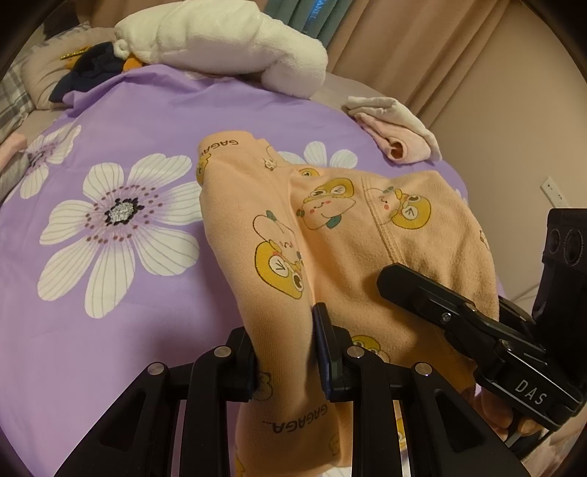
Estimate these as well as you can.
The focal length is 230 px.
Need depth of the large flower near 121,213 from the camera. Roughly 21.4 centimetres
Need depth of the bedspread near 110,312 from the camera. Roughly 15.5 centimetres
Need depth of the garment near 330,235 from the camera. Roughly 13.2 centimetres
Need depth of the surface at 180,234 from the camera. Roughly 23.3 centimetres
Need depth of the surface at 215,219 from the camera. Roughly 10.2 centimetres
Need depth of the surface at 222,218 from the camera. Roughly 10.1 centimetres
